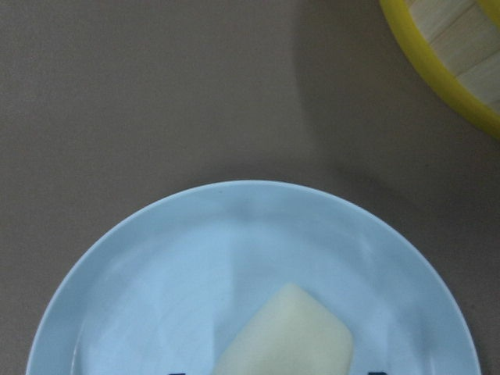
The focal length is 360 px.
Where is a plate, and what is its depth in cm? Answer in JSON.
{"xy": [157, 298], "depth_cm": 16.0}
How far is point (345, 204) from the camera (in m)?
0.148
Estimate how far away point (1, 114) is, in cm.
16.8
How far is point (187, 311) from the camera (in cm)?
16.0
